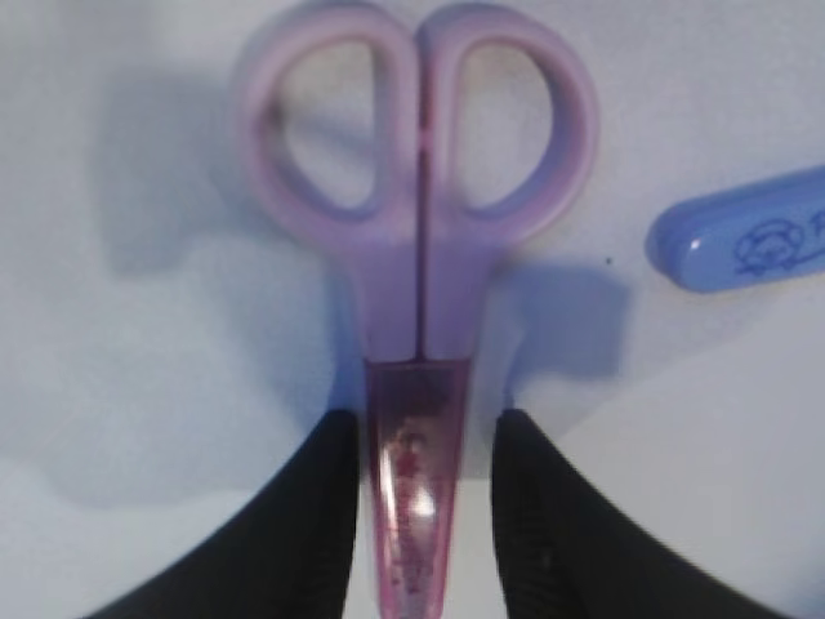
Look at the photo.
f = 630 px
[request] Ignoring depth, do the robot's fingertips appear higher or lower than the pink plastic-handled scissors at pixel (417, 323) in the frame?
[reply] lower
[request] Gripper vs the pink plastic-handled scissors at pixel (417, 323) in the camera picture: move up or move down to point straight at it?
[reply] up
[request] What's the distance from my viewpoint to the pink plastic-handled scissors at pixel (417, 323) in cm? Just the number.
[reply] 10.5
